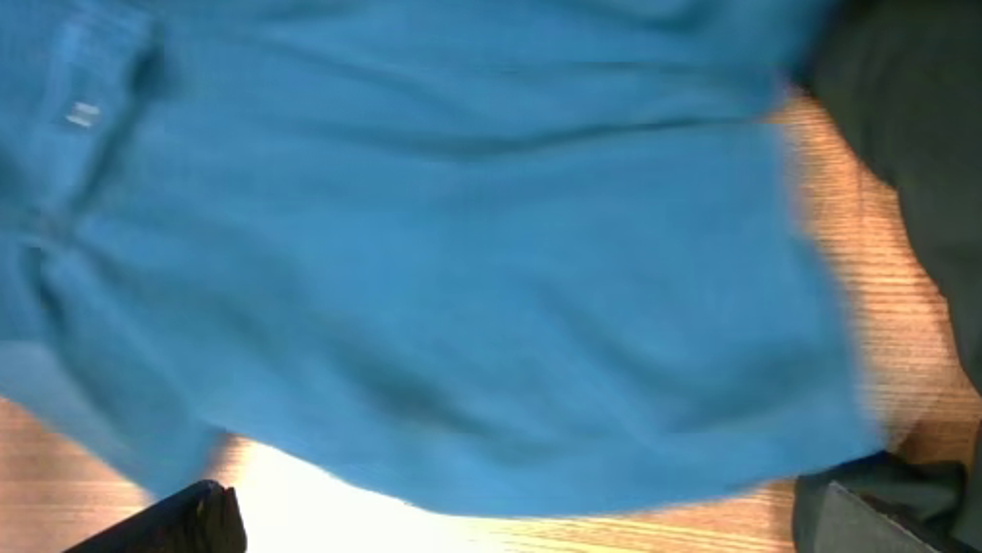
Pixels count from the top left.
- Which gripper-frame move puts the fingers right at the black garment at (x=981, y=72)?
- 183 millimetres to the right, 45 millimetres up and 195 millimetres forward to reach the black garment.
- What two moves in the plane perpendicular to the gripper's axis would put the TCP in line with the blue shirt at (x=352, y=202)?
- The in-plane displacement from the gripper axis to the blue shirt at (x=352, y=202) amounts to 90 millimetres to the left and 22 millimetres down.
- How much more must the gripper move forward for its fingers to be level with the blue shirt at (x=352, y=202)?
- 230 millimetres.
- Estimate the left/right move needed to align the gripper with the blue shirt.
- Roughly 90 millimetres to the left.
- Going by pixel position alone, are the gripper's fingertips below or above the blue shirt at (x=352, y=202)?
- In the shot, the gripper's fingertips are below the blue shirt at (x=352, y=202).
